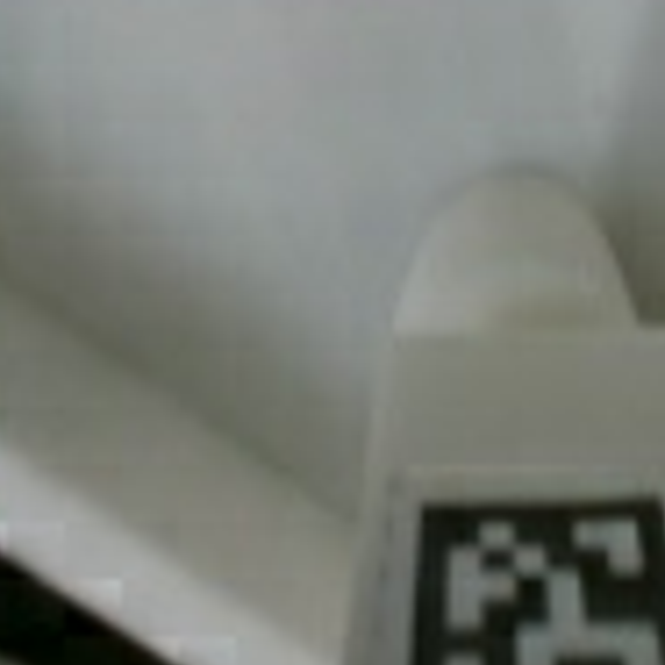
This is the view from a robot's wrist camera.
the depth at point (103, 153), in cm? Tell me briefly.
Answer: Looks like 15.1 cm.
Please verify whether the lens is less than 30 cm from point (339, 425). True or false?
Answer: True
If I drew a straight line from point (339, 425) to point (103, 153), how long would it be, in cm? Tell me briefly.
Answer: Estimated: 3.6 cm.
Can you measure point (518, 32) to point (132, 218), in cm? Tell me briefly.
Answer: Straight line: 5.2 cm.
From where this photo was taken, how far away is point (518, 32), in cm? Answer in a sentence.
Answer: I'd say 14.4 cm.
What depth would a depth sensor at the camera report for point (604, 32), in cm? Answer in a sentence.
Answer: The depth is 14.3 cm.
